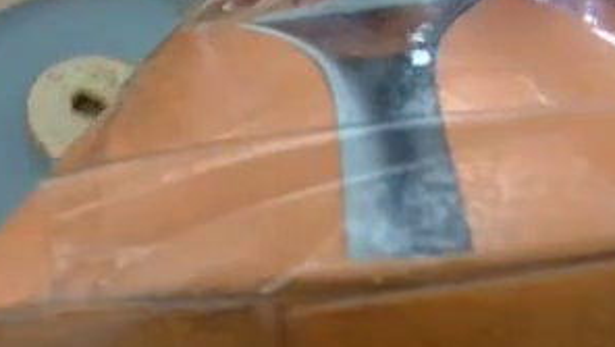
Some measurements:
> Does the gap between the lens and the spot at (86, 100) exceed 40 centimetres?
Yes
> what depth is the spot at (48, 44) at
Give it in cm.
54.3 centimetres
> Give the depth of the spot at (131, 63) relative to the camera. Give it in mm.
544 millimetres
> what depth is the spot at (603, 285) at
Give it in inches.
1.9 inches
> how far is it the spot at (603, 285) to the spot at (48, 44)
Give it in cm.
55.2 centimetres
